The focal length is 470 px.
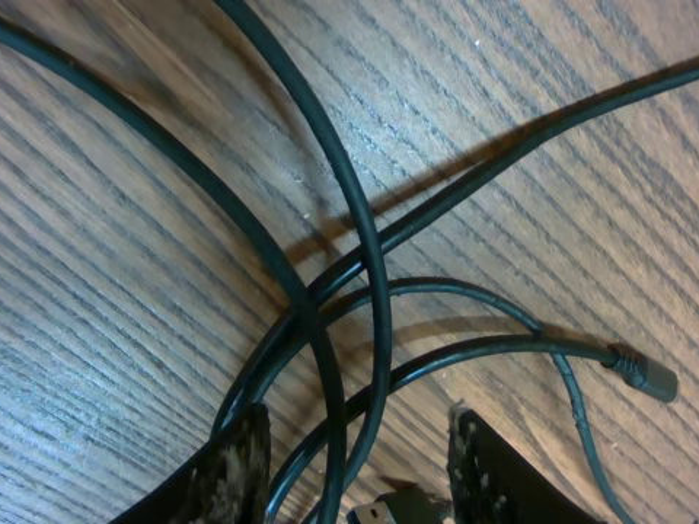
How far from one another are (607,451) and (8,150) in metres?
0.194

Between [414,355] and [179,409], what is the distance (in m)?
0.063

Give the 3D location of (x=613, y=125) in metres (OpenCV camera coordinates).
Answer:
(0.073, -0.038, 0.127)

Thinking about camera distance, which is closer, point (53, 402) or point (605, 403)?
point (53, 402)

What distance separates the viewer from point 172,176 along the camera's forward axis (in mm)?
106

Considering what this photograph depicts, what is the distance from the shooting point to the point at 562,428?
15.3 cm

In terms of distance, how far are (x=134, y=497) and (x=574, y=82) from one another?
0.520ft

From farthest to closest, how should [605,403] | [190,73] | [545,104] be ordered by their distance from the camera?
[605,403] > [545,104] > [190,73]

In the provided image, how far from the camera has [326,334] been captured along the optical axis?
0.387 feet

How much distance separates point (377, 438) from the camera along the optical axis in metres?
0.137

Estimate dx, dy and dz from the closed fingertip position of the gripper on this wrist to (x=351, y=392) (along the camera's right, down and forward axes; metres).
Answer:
(-0.001, 0.002, 0.036)

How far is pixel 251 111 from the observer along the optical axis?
0.106 m

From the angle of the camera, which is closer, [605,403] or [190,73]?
[190,73]

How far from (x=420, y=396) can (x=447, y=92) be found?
3.29 inches

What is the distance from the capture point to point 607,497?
16.5 cm

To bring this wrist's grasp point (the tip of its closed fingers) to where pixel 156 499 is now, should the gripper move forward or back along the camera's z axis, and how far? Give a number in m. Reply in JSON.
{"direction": "back", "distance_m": 0.035}

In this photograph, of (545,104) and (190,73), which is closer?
(190,73)

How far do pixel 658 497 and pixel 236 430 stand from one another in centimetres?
17.6

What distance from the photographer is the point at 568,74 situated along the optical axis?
0.121 metres

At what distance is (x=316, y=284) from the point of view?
0.119 metres

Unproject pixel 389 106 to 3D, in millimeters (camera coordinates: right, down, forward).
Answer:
(10, -37, 112)

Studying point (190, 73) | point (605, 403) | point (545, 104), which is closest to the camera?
point (190, 73)

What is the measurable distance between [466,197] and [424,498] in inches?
3.69

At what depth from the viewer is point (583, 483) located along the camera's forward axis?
6.40 inches

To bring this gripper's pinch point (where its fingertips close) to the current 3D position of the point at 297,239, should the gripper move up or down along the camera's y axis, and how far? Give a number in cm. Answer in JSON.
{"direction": "up", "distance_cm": 3.9}

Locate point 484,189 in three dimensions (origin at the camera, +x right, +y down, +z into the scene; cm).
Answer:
(3.6, -1.9, 12.4)

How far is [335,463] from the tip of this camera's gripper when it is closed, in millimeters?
38
